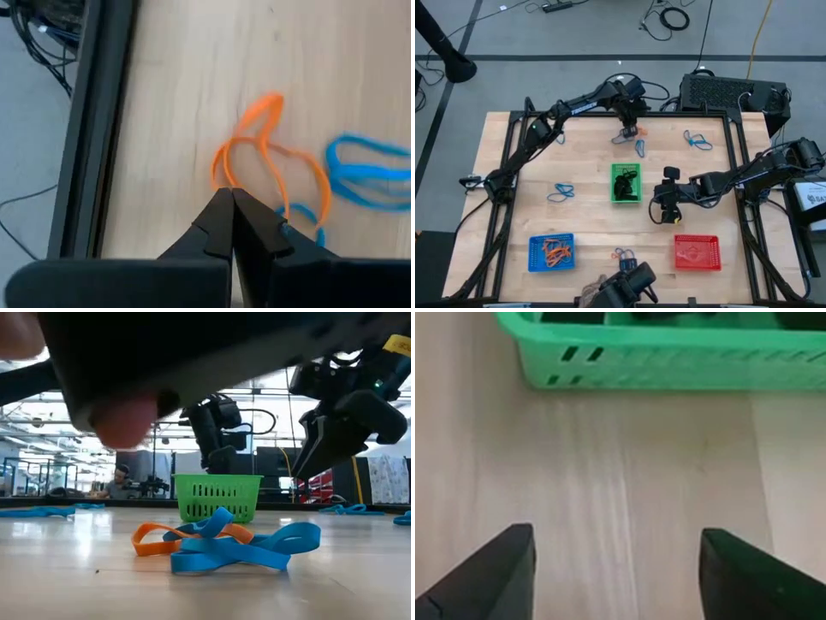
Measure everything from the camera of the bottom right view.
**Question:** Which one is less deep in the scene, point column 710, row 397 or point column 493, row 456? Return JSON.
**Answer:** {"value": "point column 493, row 456"}

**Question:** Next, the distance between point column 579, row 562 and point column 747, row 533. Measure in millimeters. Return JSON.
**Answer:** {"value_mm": 56}

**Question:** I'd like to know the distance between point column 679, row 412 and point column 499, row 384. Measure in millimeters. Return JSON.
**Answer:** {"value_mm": 60}

